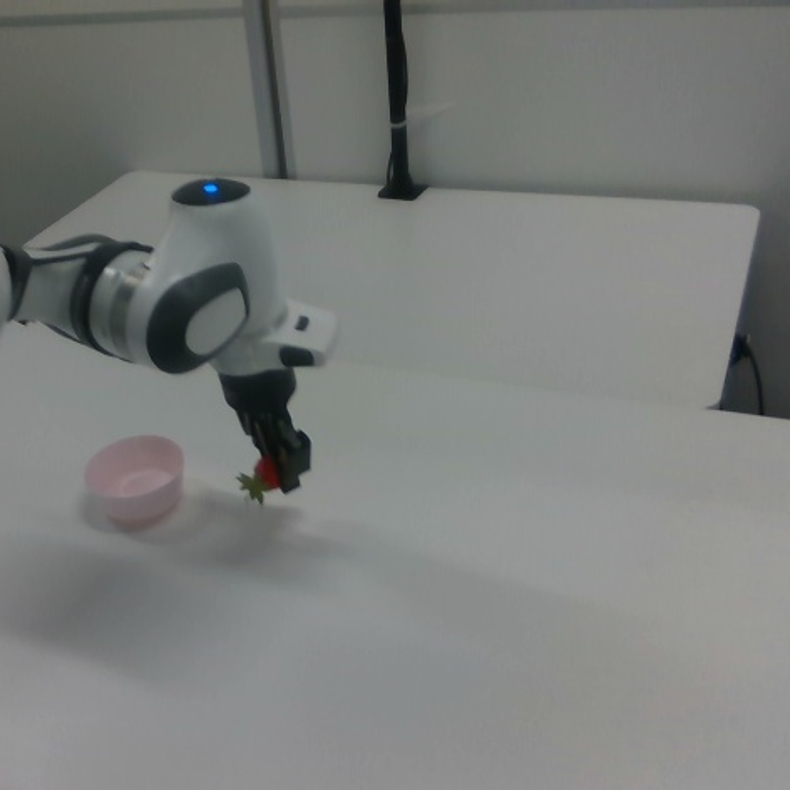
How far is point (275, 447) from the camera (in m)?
1.042
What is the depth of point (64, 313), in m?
0.890
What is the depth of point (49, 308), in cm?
88.4
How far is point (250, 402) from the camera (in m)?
0.983
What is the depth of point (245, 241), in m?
0.874
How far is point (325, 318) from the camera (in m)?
0.953
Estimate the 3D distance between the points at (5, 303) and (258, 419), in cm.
38.6
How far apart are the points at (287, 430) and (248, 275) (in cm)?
18.3
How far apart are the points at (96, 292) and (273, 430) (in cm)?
24.1
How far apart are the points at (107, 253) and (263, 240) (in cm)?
13.6
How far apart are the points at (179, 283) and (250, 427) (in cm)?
25.9
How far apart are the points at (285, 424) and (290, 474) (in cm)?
5.5
